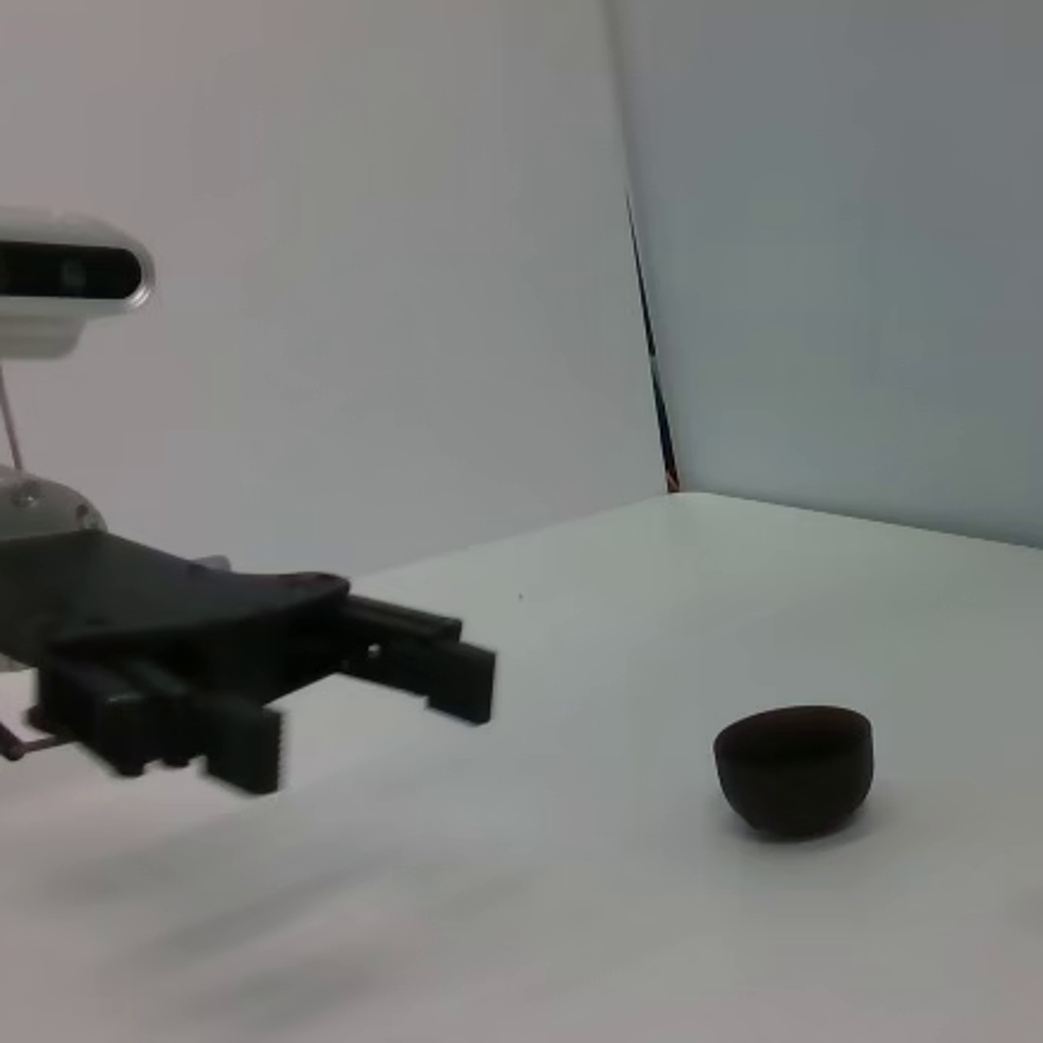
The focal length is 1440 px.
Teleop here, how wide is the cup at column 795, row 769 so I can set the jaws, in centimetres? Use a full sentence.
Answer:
The span of the cup at column 795, row 769 from edge to edge is 4.8 centimetres.
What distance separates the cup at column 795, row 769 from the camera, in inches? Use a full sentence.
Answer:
The camera sees the cup at column 795, row 769 at a depth of 17.5 inches.
